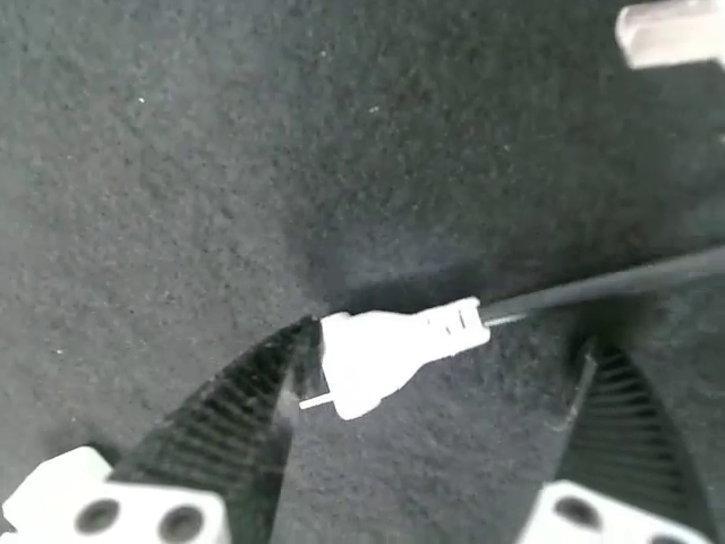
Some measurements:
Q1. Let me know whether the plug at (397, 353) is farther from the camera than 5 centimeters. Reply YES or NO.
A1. YES

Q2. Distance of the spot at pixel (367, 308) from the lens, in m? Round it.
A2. 0.13 meters

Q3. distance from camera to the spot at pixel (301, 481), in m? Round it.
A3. 0.16 meters

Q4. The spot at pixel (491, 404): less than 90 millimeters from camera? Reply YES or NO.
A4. NO

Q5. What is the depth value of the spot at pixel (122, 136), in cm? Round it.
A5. 12 centimeters

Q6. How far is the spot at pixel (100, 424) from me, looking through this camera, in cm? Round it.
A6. 17 centimeters

